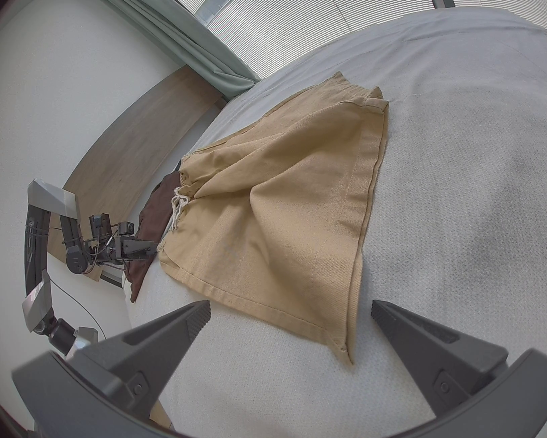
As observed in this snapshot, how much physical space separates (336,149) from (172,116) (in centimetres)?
124.1

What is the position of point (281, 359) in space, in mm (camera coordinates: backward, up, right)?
(-103, -99, 4)

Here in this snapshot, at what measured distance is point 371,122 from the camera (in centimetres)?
13.7

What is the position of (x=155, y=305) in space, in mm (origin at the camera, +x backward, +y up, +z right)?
(-283, -164, -230)

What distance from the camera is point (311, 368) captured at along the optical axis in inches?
3.47

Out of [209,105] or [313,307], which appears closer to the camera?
[313,307]

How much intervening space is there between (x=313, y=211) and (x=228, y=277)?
0.354 ft

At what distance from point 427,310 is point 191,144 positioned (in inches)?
50.99

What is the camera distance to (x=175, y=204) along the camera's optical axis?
1.347 feet

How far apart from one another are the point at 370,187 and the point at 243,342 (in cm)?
16.6

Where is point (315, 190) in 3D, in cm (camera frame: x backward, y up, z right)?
(-14.7, 2.4, 3.6)

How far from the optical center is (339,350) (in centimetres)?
8.1

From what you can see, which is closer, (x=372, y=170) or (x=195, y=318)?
(x=195, y=318)

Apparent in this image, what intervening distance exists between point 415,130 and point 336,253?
134 mm

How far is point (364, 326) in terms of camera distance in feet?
0.270

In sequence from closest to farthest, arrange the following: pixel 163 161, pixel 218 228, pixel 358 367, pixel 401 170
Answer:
1. pixel 358 367
2. pixel 401 170
3. pixel 218 228
4. pixel 163 161

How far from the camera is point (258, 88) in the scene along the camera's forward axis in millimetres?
834

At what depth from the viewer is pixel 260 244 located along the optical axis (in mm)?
168

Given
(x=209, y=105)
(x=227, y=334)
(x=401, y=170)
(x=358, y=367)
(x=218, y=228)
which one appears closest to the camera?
(x=358, y=367)

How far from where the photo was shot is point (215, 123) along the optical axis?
910mm

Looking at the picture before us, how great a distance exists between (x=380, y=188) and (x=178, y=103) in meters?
1.372

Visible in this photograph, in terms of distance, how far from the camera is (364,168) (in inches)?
5.16

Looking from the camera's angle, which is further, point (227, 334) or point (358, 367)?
point (227, 334)
